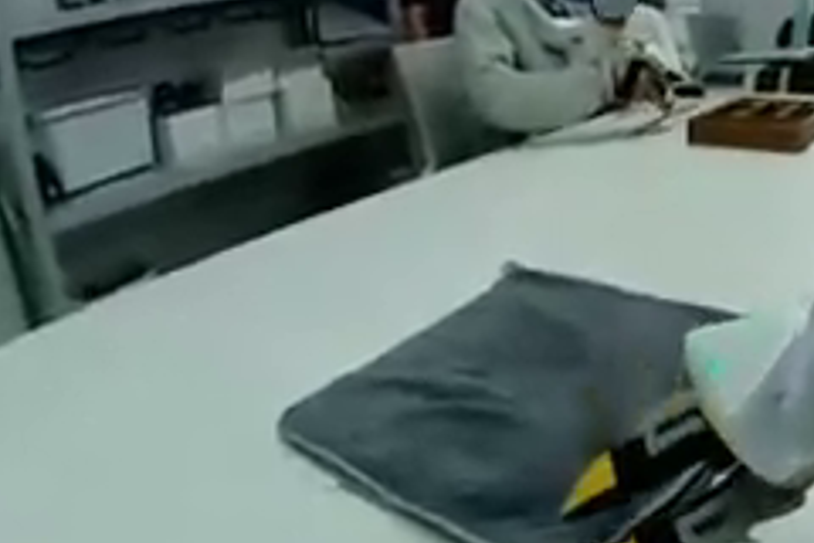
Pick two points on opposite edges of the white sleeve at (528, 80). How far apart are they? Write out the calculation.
Actual size ≈ 36.1 cm
Opposite edges: (458, 45), (591, 112)
Size in the image = √((591 − 458)² + (112 − 45)²) = 149 px
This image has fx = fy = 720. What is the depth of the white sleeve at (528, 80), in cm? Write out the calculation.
Depth = focal length × actual size / size in the image = 720 × 36.1 / 149 = 174.4 cm
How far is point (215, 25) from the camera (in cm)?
265.8
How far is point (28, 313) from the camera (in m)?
2.172
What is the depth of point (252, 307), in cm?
83.1
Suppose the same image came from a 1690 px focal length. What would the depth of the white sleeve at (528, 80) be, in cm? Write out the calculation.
Depth = focal length × actual size / size in the image = 1690 × 36.1 / 149 = 409.5 cm
